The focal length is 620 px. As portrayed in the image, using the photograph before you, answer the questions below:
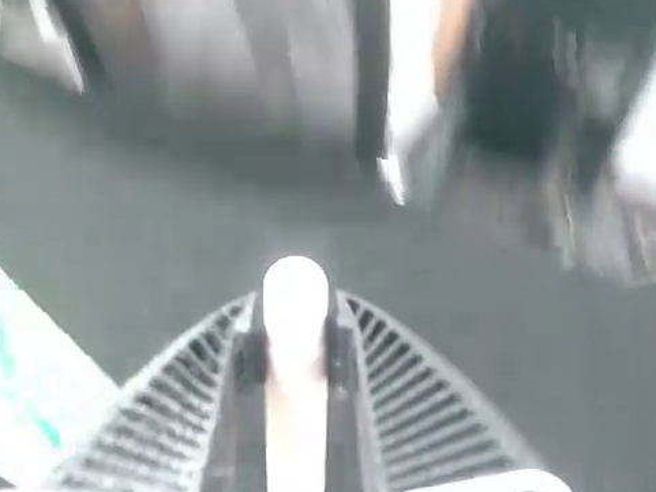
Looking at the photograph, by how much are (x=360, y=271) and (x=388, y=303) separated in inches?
1.26

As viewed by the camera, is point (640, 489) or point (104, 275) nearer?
point (640, 489)

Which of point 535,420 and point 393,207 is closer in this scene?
point 535,420

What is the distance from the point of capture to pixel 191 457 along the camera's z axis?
8.7cm

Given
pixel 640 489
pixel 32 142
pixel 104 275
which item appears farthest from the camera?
pixel 32 142

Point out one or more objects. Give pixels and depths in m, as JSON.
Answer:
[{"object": "white cylindrical stick", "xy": [296, 361], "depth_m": 0.122}]

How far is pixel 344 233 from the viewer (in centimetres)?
47.0

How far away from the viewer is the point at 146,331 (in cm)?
40.1

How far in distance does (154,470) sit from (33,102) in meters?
0.555

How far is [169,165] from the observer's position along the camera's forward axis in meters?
0.511

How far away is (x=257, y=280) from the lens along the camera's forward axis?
0.434 metres

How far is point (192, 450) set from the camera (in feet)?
0.290

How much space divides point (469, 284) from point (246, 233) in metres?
0.168

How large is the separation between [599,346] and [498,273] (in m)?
0.082

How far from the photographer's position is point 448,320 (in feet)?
1.380

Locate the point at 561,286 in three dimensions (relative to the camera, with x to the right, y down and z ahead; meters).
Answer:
(0.168, 0.029, 0.447)

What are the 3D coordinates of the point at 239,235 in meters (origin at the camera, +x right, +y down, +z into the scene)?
(-0.066, -0.008, 0.463)

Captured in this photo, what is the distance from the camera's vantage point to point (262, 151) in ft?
1.734
